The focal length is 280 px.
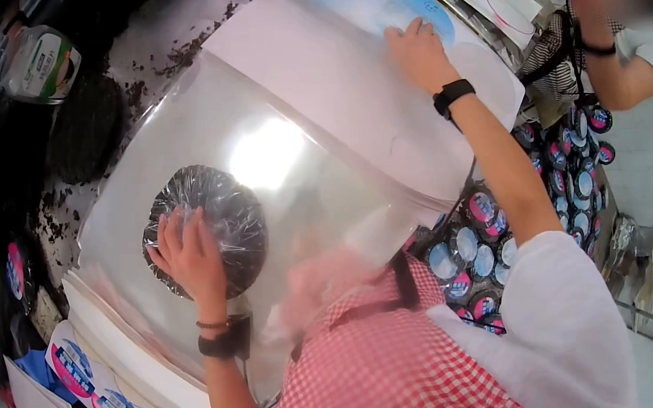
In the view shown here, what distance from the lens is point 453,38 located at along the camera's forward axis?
379mm

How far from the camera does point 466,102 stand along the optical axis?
11.44 inches

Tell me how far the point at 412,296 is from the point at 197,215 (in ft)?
1.095

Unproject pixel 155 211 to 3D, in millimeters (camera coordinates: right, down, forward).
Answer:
(-262, 6, 359)

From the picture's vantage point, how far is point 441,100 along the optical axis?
314 mm

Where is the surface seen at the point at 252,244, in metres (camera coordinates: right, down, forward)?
(-0.105, 0.055, 0.373)

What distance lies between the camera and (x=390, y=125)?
396 mm

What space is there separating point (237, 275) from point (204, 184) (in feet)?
0.449

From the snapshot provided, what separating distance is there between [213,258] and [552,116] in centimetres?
110.7

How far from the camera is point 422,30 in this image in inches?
13.66

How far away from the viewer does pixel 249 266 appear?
375mm

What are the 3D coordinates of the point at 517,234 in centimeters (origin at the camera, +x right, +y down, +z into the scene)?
(21.1, 3.0, 24.9)

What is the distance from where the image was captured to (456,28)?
0.386 m

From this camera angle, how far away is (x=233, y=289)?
369 millimetres

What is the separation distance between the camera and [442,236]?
3.676 feet
